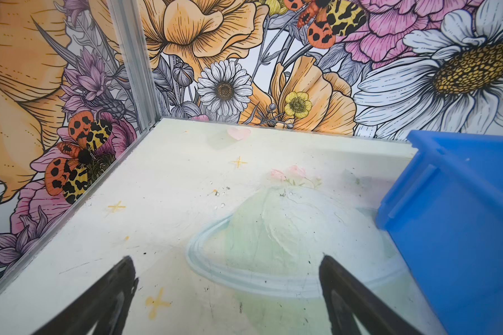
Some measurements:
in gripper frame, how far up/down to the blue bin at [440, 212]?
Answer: Down: 0.027m.
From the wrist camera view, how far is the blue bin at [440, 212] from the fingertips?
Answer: 0.207m.
